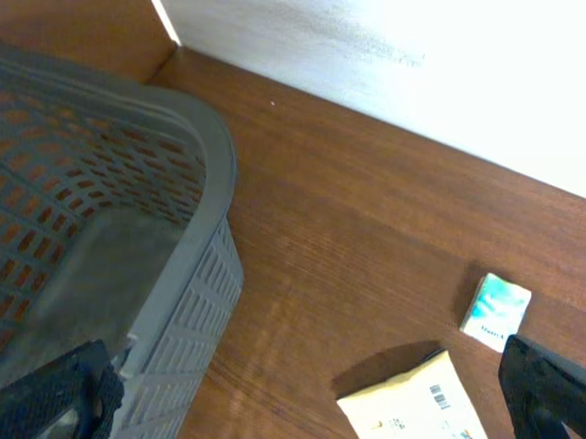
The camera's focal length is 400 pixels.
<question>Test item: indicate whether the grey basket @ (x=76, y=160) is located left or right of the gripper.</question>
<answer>left</answer>
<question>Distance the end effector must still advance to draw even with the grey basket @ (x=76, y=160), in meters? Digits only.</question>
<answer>0.345</answer>
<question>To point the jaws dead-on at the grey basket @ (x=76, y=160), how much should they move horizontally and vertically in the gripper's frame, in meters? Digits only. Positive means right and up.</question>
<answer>-0.256, -0.058</answer>
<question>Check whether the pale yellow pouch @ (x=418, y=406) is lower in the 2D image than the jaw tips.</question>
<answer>yes</answer>
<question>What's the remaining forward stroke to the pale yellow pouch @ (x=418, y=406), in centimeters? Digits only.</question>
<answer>22.0</answer>
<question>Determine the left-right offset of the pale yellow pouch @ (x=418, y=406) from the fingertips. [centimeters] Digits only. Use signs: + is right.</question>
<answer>+11.6</answer>
